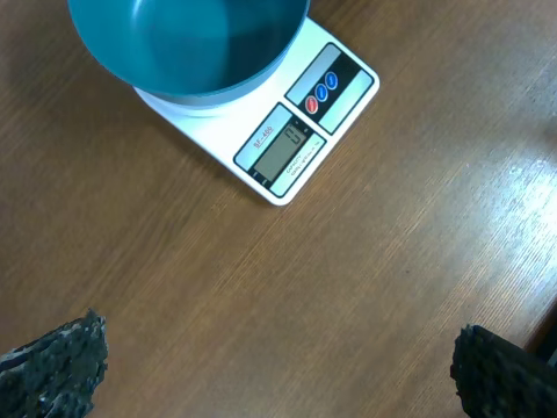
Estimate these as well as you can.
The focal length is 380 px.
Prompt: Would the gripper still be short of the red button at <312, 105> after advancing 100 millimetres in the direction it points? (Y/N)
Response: Y

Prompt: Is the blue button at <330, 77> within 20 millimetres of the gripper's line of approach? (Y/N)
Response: N

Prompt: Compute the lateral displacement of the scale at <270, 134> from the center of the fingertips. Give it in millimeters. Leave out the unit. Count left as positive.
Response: +13

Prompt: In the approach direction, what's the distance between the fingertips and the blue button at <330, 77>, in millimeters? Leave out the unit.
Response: 286

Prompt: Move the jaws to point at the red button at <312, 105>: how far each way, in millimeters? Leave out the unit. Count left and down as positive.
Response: [-24, -8]

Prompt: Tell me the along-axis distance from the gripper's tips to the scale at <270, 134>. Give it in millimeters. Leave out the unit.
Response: 256

